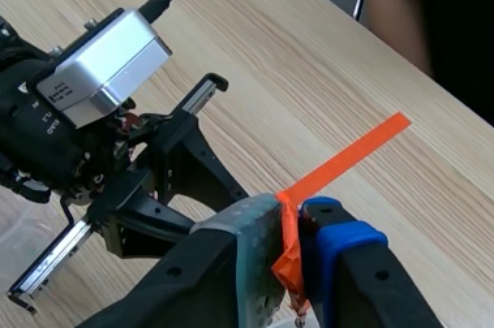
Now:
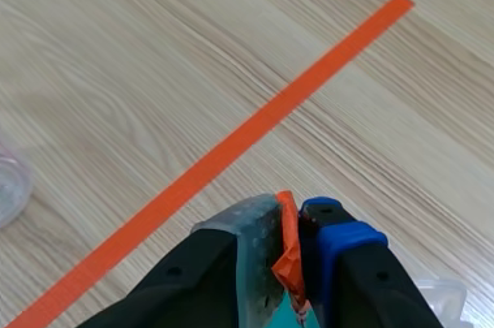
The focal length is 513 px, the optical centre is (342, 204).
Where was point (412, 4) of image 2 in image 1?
[409, 123]
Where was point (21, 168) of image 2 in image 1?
[52, 233]
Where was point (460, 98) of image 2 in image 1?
[444, 209]
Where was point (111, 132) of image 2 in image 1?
hidden
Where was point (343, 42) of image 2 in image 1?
[347, 150]
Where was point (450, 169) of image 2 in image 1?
[431, 271]
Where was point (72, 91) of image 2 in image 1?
hidden
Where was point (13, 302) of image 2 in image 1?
out of view
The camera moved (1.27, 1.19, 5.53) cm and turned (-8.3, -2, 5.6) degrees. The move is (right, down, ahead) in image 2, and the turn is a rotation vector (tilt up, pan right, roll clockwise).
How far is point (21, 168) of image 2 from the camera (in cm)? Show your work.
Same point in image 1: (52, 233)
Lens distortion: too large to triangulate
Depth by eye ~ 37.8 cm
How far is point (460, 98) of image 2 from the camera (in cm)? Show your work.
Same point in image 1: (444, 209)
Lens distortion: small
Corrected for the turn = (444, 209) rotated by (8.3, 2, -5.6) degrees = (460, 123)
Disparity in y = 123 - 98 = 25 px
Pixels from centre = 123 - 204 = -81 px
Depth = (focal length * move down - pixels from centre * move ahead) / disparity = (513 * 1.19 - (-81) * 5.53) / 25 = (610.47 - (-447.93)) / 25 = 1058.4 / 25 = 42.3 cm
